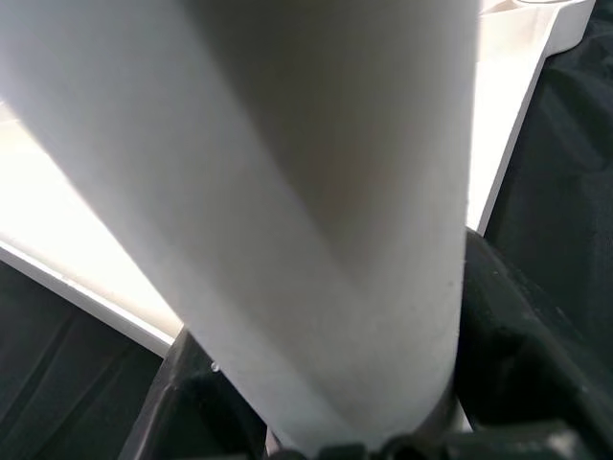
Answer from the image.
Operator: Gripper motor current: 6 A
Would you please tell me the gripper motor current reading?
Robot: 6 A
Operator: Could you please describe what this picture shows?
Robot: A smooth grey object, wide at the top and narrower towards the bottom, fills the middle of the view close to the camera, with dark gripper parts below it and a bright white surface with raised edges and black material behind.
Operator: is pixel <316, 418> closer than 0.1 m to the camera
Answer yes or no.
Robot: Yes.
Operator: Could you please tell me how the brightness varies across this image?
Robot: Overexposed white areas, dark surroundings
Operator: Tell me how far into the scene the point near <316, 192> sits, measured from the camera. In m, please. Digits only.
Robot: 0.053
